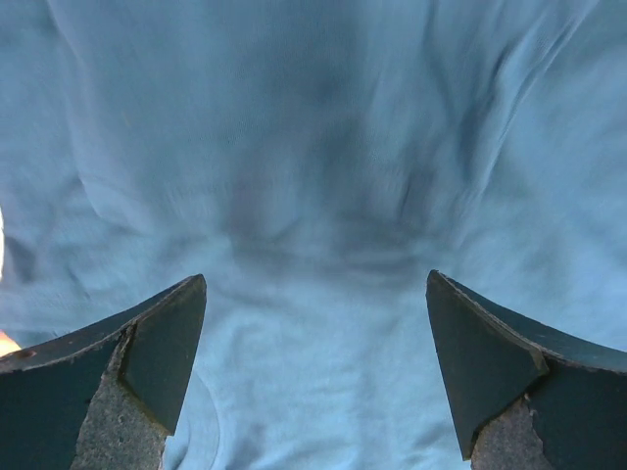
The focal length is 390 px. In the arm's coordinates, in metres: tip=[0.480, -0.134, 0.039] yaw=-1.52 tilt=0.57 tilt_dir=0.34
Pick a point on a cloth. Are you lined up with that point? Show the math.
Cloth: at (308, 154)
Where the gripper would land: (324, 261)
Error right in the picture: about -0.007 m
Error up in the picture: about 0.047 m
Picture right, in the arm's axes = (cos(yaw), sin(yaw)) = (cos(-1.52), sin(-1.52)) = (0.051, -0.999)
Picture up, in the arm's axes = (-sin(yaw), cos(yaw)) = (0.999, 0.051)
Move = error right * picture right + error up * picture up = -0.007 * (0.051, -0.999) + 0.047 * (0.999, 0.051) = (0.047, 0.009) m
Goal = tip + move = (0.480, -0.134) + (0.047, 0.009) = (0.527, -0.125) m
Distance to move = sqrt(0.047^2 + 0.009^2) = 0.048 m
Lined up (within 0.02 m)? 0.048 >= 0.02, so no
